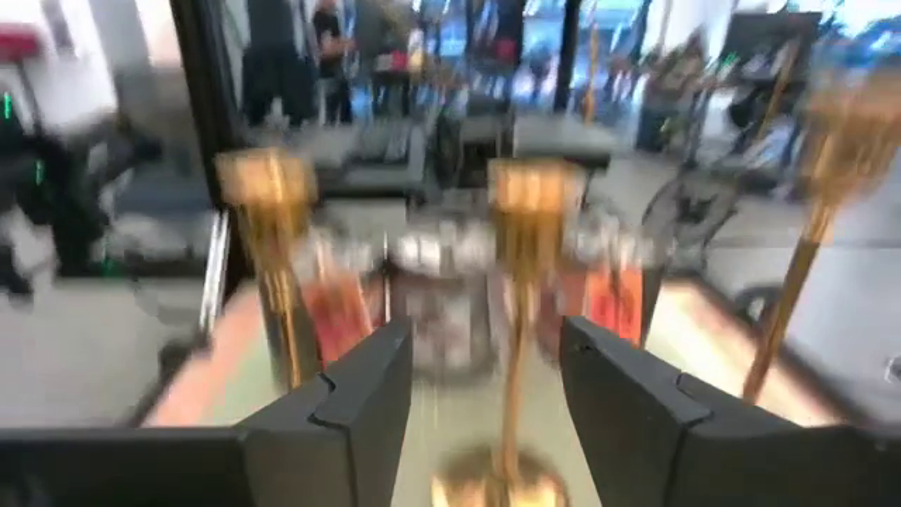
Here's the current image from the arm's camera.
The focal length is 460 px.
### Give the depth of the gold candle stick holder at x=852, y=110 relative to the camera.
~14 cm

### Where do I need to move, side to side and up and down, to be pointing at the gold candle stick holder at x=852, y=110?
right 11 cm / up 5 cm

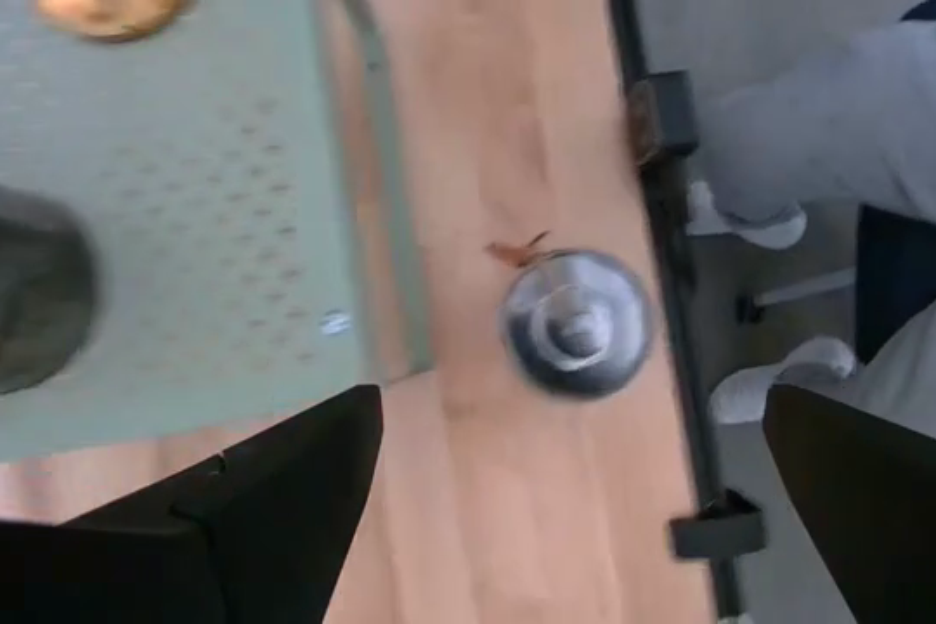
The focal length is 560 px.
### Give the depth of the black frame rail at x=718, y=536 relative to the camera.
~35 cm

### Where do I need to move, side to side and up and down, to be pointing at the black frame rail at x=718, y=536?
right 11 cm / down 20 cm

